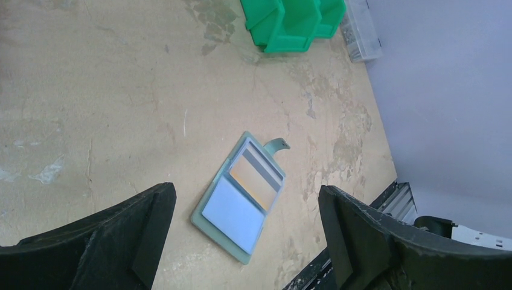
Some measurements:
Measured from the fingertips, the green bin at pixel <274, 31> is 0.332 m away.
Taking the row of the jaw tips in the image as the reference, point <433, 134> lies above it.
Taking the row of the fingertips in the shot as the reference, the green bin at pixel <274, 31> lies above it.
